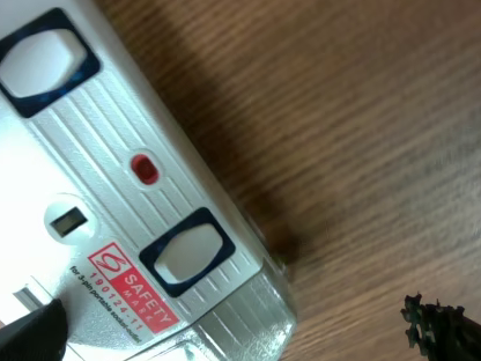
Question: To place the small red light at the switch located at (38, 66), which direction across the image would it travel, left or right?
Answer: Left.

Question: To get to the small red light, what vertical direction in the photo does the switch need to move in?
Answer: Down.

